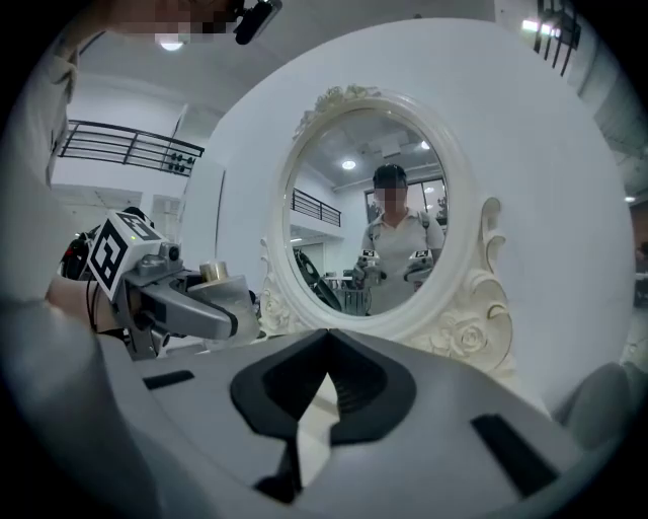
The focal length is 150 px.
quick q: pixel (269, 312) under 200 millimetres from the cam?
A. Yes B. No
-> B.
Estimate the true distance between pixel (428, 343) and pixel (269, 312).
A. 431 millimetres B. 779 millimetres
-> A.
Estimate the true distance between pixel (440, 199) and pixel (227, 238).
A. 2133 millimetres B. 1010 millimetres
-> B.
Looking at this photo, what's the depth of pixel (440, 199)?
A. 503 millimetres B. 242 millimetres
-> B.
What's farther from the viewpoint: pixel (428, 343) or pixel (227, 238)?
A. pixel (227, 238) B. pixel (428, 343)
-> A.
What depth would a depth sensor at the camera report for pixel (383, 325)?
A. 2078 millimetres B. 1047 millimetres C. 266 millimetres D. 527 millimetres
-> C.
